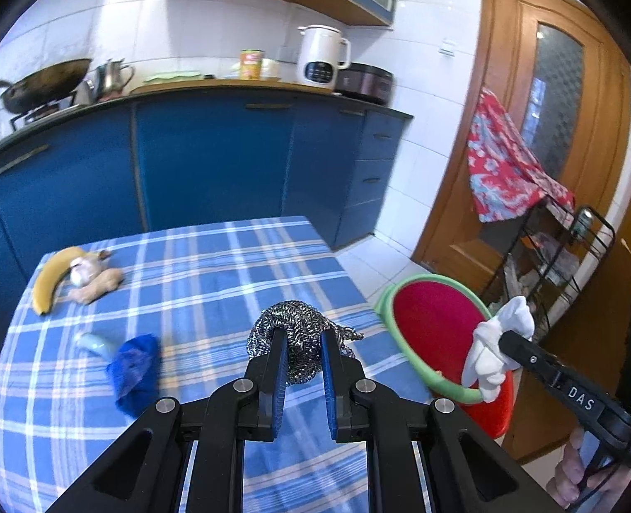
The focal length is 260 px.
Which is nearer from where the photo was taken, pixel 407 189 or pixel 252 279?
pixel 252 279

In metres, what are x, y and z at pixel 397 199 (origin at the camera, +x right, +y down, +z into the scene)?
(0.472, -0.330, 1.396)

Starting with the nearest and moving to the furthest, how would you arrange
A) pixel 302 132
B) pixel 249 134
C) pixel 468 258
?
pixel 249 134
pixel 302 132
pixel 468 258

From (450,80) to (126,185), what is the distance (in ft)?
4.553

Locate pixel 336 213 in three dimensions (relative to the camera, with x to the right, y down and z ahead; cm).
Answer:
(9.8, -19.8, 117.0)

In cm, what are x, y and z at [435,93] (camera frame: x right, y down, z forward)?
(61.0, -83.0, 100.0)

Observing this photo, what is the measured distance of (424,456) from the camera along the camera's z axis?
0.053 meters

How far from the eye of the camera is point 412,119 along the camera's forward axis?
114.9 centimetres

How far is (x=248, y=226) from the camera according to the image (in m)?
0.445

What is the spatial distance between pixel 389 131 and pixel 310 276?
106.0cm

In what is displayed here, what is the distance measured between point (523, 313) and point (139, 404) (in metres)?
0.324

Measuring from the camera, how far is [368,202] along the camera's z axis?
1335 mm

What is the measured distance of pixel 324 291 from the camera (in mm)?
337

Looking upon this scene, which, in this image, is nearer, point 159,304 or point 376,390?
point 376,390

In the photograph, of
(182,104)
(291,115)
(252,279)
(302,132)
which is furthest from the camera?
(302,132)

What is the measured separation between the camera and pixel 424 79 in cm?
100.0

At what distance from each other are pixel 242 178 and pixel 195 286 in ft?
1.600

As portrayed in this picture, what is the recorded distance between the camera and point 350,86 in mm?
1070

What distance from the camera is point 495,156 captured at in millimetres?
876

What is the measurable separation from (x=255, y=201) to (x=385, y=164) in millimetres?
794

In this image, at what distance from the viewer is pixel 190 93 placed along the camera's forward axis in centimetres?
45.2

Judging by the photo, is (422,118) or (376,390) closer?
(376,390)

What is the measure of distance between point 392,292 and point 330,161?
27.86 inches
